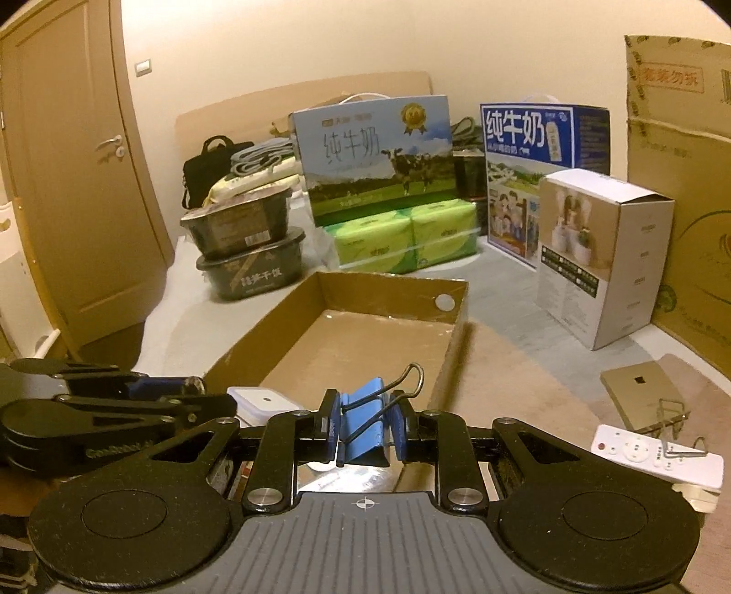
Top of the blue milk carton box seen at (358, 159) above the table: 28 centimeters
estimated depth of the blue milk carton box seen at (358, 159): 52 centimeters
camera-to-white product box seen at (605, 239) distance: 28 centimeters
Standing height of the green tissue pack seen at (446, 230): 9 centimeters
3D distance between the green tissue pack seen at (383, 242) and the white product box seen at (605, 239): 33 centimeters
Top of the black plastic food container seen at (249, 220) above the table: 17 centimeters
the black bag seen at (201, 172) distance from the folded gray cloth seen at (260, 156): 41 centimeters
